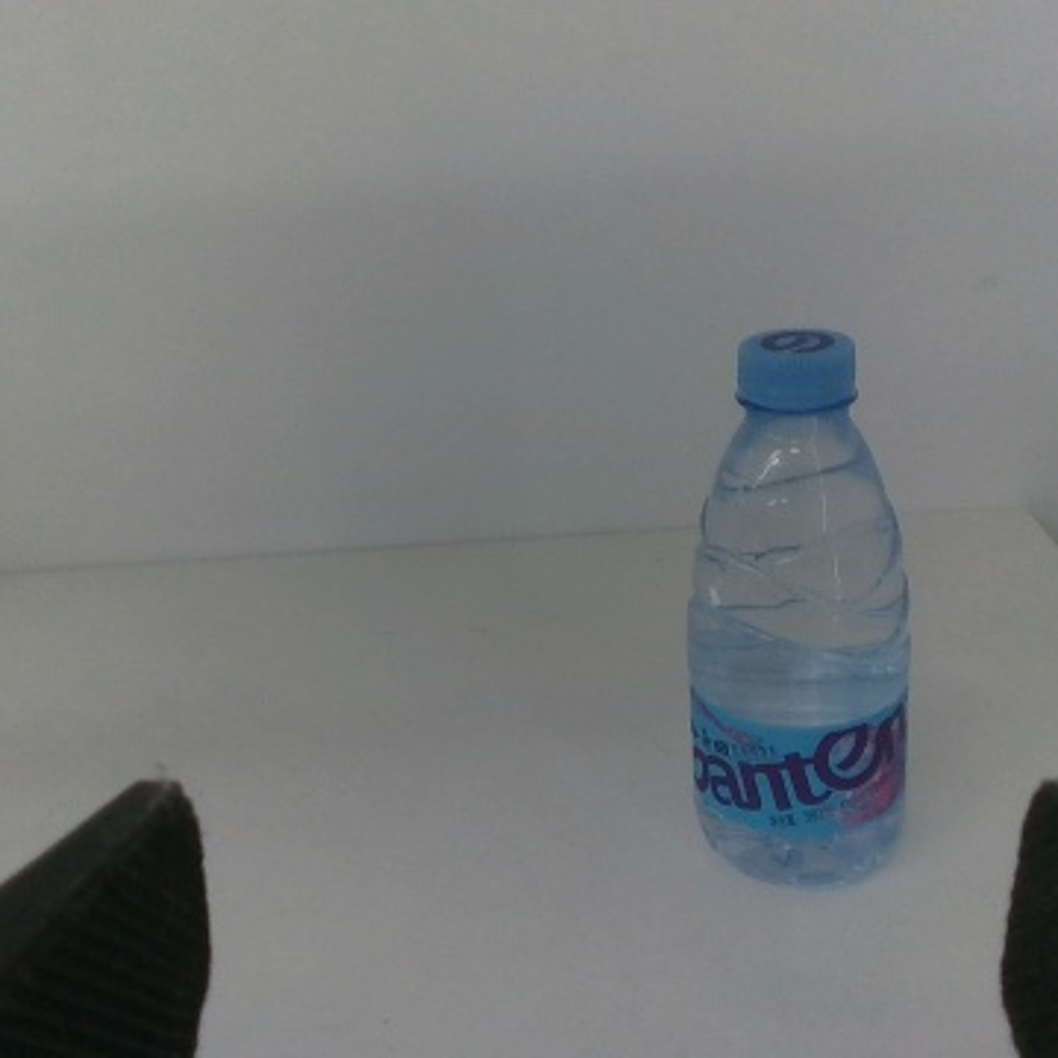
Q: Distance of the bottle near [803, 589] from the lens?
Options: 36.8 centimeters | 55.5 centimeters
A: 36.8 centimeters
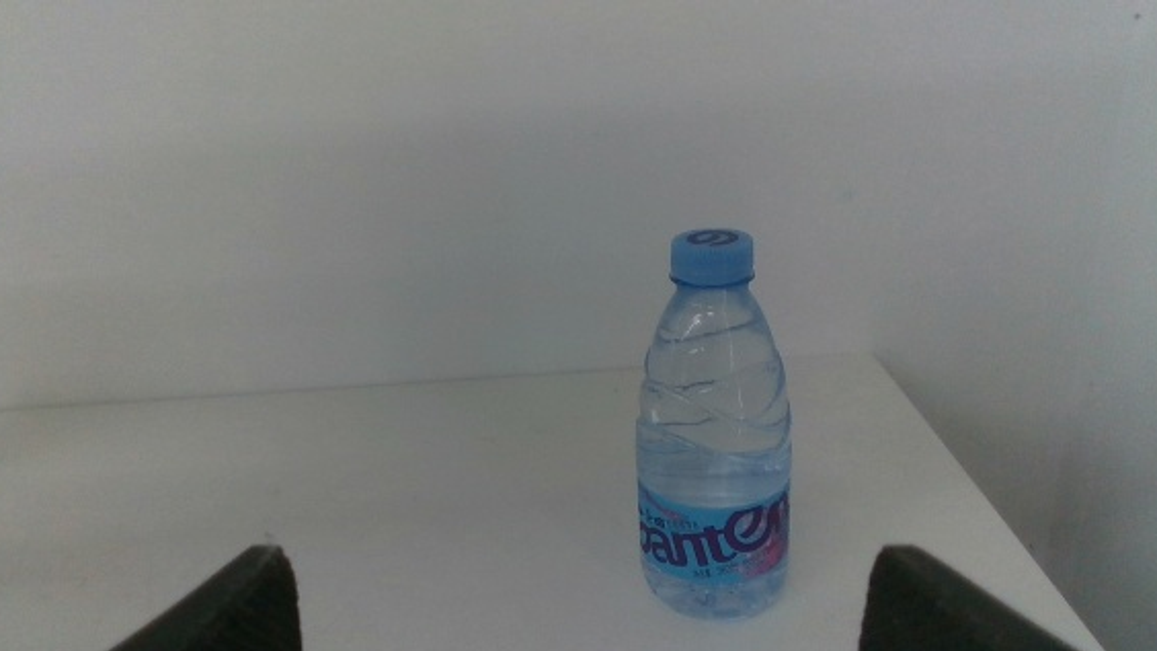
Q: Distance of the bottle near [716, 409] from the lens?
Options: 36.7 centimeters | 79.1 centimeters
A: 36.7 centimeters
